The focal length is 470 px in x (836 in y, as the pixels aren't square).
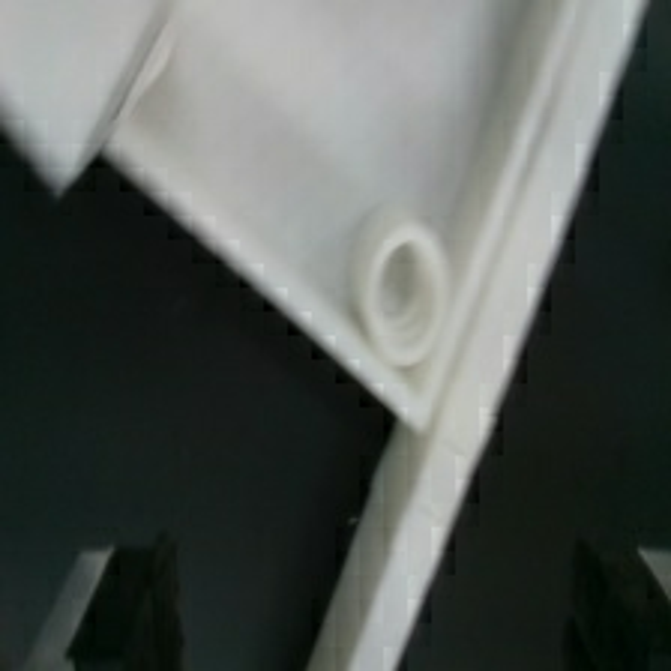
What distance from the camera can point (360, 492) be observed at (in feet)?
0.762

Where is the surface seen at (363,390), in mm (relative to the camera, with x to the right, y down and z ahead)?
(11, 16, 222)

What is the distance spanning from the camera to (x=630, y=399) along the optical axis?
26.0 centimetres

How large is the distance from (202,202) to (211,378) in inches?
2.07

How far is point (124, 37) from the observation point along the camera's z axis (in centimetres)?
9.6

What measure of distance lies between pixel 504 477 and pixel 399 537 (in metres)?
0.074

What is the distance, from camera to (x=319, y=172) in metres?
0.194

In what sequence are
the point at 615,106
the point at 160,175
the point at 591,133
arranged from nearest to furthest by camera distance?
the point at 160,175, the point at 591,133, the point at 615,106

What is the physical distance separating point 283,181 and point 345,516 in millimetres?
99

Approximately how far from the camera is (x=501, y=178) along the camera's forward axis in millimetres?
190

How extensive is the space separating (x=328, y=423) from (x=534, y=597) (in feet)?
0.461

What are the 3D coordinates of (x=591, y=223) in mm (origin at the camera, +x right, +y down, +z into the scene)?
(122, -29, 231)

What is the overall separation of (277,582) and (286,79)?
0.438 ft

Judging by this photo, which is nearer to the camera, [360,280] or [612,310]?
[360,280]

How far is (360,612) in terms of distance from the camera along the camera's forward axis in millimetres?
218

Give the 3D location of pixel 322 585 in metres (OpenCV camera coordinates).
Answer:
(-0.009, 0.072, 0.238)

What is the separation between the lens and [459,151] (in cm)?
20.5

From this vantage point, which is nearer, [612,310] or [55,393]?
[55,393]

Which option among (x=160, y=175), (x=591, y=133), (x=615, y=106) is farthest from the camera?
(x=615, y=106)

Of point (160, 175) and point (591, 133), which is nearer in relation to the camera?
point (160, 175)

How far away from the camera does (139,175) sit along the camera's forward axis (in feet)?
0.595

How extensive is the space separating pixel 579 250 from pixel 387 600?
13.3cm

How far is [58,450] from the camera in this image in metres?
0.195
